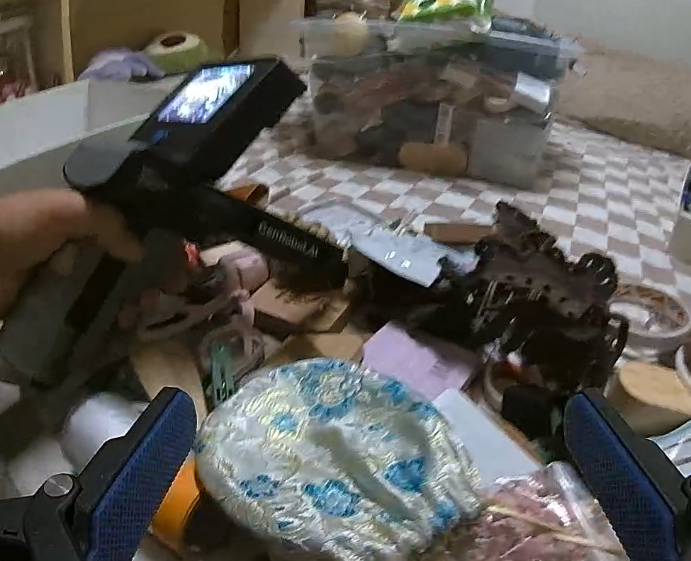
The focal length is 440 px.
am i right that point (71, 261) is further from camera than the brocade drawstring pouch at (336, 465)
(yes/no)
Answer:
yes
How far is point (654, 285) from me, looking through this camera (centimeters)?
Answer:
33.9 cm
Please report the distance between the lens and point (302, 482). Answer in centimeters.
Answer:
13.8 cm
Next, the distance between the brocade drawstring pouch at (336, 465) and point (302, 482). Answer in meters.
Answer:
0.015 m
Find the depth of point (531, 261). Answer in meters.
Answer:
0.213 m
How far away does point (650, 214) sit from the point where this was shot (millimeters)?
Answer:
466 mm
